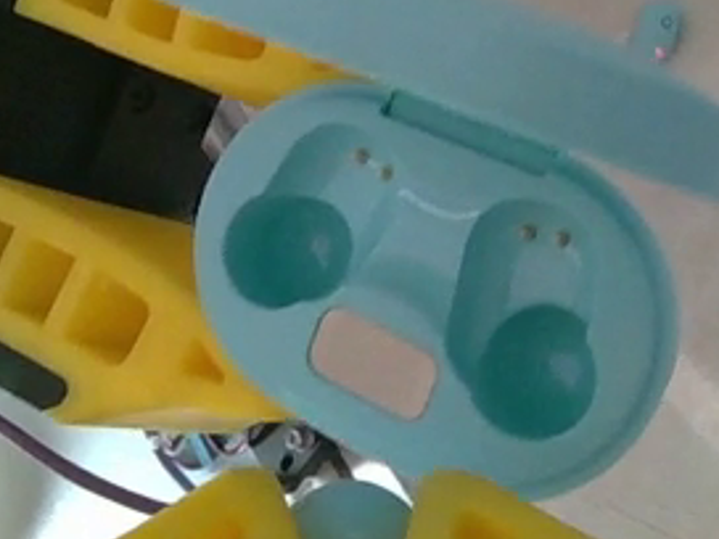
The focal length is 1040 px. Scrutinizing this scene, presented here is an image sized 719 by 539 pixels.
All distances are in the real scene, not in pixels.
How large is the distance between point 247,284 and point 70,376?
31mm

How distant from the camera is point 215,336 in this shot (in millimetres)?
132

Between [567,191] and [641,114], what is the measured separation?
2.6 centimetres

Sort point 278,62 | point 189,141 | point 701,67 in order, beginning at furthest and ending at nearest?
point 701,67, point 189,141, point 278,62

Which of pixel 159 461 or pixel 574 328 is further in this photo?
pixel 159 461

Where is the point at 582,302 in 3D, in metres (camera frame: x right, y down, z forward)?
(0.024, 0.003, 0.112)

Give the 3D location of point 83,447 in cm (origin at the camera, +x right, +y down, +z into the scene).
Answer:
(-16.8, 10.8, 64.5)

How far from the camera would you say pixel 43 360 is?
0.14m

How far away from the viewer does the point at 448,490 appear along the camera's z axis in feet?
0.29

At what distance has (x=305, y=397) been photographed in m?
0.12

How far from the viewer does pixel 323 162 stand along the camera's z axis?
0.412 feet

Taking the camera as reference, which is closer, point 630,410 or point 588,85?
point 588,85

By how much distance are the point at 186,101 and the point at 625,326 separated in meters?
0.10

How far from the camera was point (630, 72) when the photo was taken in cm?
8.3

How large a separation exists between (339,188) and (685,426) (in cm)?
26.8

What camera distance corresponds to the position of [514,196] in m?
0.11

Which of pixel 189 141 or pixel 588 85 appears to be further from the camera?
pixel 189 141

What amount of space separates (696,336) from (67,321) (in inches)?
10.58

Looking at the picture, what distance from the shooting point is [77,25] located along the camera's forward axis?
0.14 meters

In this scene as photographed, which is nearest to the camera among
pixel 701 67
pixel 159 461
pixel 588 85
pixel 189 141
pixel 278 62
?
pixel 588 85

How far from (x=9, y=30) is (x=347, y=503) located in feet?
0.36

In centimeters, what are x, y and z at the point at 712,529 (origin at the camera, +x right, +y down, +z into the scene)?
(11.6, 8.4, 35.4)

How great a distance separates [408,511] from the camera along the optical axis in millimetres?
88
